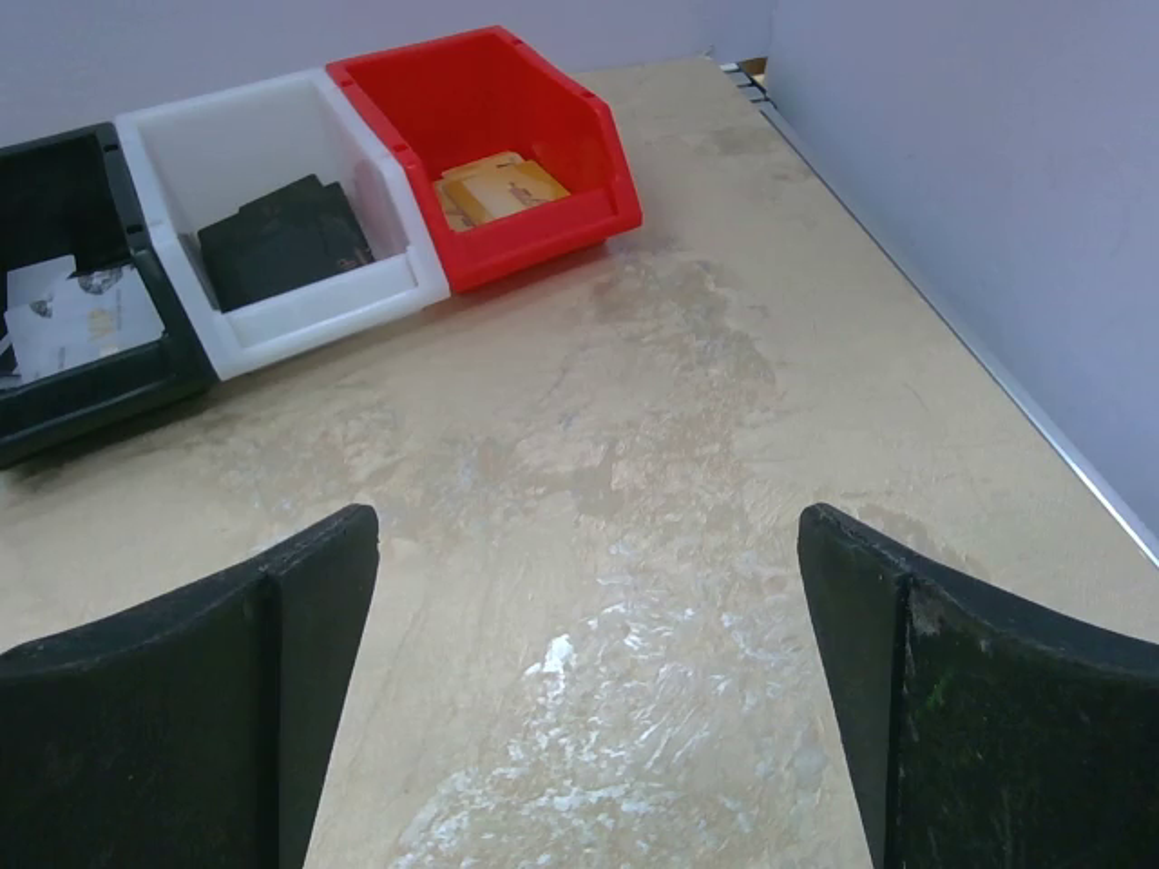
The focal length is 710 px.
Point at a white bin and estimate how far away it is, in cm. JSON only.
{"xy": [203, 154], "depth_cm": 42.2}
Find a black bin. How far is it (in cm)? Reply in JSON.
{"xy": [66, 185], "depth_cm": 39.8}
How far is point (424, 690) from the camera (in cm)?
26.6
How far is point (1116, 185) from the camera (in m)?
0.319
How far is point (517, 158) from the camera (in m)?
0.488
